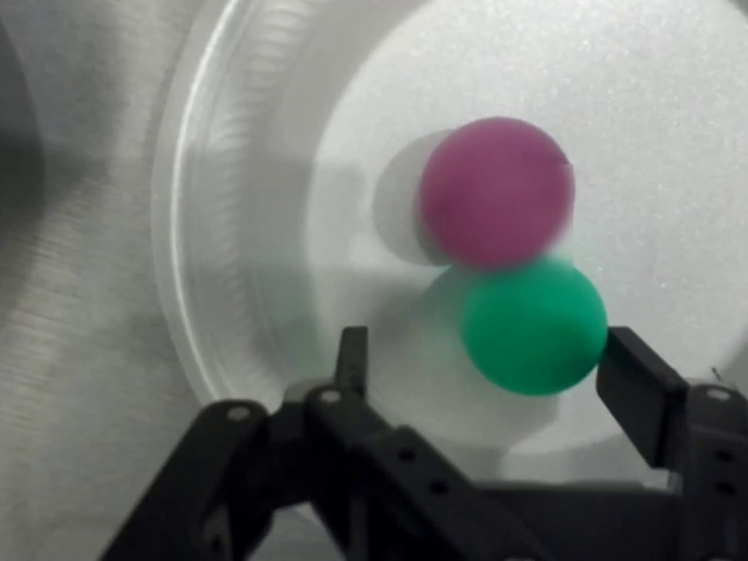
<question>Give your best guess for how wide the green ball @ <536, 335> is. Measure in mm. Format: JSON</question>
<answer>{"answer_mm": 39}</answer>
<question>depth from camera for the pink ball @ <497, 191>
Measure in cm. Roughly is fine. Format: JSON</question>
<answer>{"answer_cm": 14}</answer>
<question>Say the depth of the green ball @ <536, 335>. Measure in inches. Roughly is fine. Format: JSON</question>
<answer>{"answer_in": 6}</answer>
